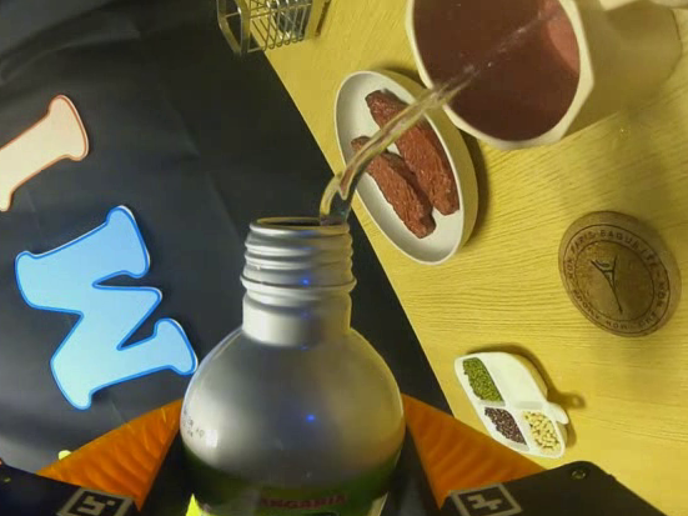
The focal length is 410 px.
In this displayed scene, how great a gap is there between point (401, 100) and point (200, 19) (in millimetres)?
627

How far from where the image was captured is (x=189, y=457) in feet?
0.325

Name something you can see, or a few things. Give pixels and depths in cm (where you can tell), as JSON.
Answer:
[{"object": "wire holder", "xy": [269, 4]}, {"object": "round brown coaster", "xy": [619, 274], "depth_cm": 19.0}, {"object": "clear bottle", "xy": [290, 407]}, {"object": "white faceted cup", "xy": [507, 44], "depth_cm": 13.2}]

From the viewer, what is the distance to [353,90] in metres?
0.340

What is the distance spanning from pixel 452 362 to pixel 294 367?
427mm

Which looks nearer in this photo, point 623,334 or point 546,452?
point 623,334

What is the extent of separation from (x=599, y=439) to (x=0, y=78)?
1.186 metres

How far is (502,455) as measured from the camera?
0.096 meters

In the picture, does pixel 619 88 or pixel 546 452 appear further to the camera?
pixel 546 452

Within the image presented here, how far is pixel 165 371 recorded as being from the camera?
574mm

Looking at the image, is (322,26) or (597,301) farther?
(322,26)

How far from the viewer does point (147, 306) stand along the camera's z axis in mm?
583

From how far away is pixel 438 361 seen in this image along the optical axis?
1.710 ft

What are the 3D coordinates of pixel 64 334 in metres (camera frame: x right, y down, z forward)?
(-0.463, 0.157, 0.562)

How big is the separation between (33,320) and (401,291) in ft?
2.020

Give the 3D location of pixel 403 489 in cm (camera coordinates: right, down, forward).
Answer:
(1.9, 7.4, 9.7)

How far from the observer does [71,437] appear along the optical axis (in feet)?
1.768

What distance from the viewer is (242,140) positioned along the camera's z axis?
0.628 metres
